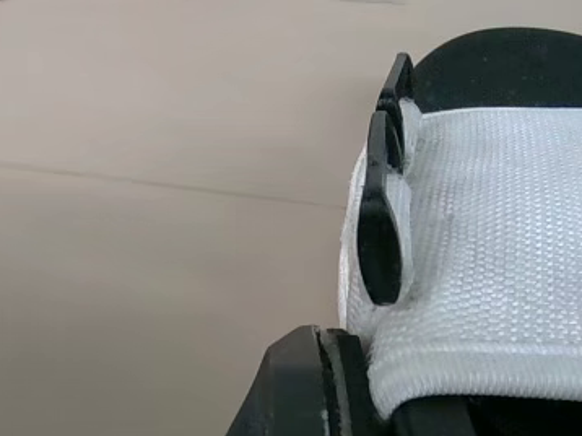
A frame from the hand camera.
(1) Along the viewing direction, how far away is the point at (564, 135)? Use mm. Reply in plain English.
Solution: The point at (564, 135) appears at a camera distance of 118 mm.
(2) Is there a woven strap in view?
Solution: Yep.
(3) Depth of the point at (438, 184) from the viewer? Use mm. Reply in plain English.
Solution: Measured from the camera, the point at (438, 184) is 102 mm away.
